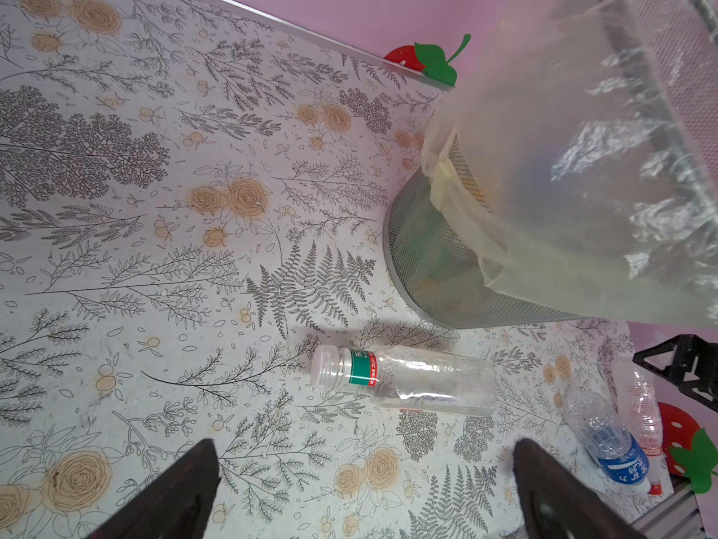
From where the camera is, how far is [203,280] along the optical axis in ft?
0.977

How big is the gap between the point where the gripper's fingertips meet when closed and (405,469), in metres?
0.283

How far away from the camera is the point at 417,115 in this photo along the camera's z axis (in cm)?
47.7

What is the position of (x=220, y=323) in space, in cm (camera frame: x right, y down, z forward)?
(-13.3, 4.9, 29.3)

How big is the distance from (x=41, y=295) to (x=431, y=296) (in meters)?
0.348

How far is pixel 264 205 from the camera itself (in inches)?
13.40

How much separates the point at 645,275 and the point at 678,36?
0.748 ft

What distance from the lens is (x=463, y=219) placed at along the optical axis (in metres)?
0.240

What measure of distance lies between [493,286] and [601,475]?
45.7 centimetres

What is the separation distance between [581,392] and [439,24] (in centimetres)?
56.8

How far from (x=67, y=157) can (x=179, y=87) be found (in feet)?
0.411

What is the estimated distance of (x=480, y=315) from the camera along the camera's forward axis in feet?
1.025

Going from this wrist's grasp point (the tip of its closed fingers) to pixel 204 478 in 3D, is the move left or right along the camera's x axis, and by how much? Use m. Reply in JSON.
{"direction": "left", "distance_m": 0.047}

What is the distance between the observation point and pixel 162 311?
10.93 inches

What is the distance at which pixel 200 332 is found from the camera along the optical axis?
0.934 feet

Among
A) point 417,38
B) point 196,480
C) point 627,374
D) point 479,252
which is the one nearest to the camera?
point 196,480

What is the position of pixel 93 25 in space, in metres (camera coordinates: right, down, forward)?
(-0.264, -0.229, 0.321)

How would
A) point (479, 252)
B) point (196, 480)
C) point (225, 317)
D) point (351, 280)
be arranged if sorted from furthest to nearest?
point (351, 280) > point (225, 317) > point (479, 252) > point (196, 480)

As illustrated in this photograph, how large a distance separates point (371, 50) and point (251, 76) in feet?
0.693

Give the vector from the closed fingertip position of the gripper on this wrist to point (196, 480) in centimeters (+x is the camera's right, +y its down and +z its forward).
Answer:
(-4.7, -0.1, -1.3)

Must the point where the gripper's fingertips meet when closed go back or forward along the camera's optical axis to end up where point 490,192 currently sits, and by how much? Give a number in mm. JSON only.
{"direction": "forward", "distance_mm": 78}

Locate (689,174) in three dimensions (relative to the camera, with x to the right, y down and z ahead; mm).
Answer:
(144, -39, 127)

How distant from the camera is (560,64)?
0.145 metres

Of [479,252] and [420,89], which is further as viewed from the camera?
[420,89]

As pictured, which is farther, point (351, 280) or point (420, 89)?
point (420, 89)

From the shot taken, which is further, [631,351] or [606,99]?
[631,351]

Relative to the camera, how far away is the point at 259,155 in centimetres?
35.4
